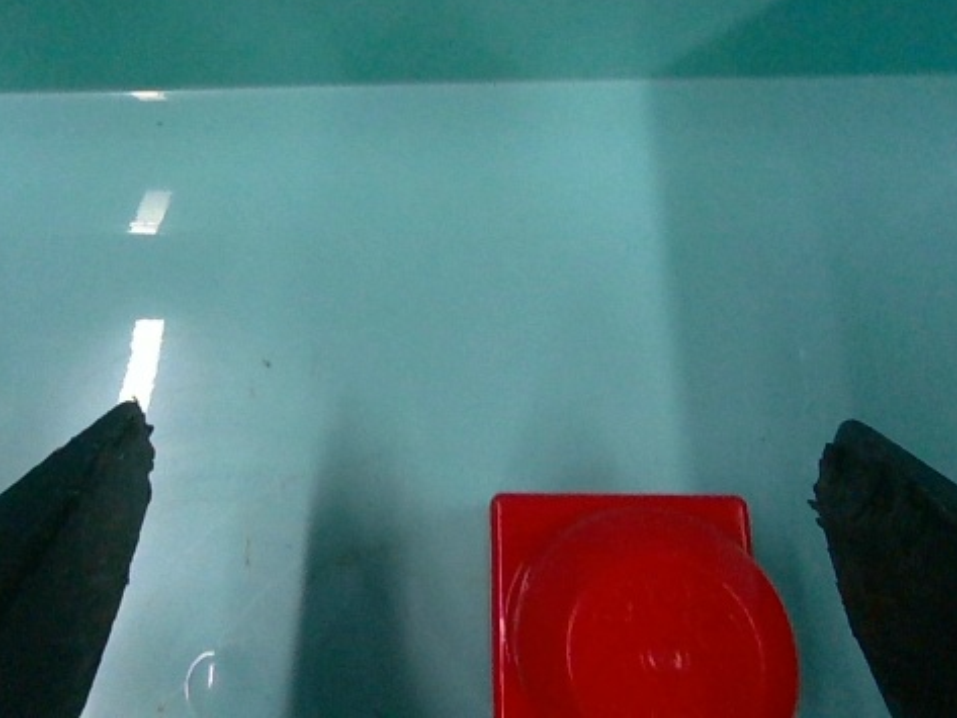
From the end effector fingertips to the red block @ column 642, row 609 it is 2.8 centimetres.
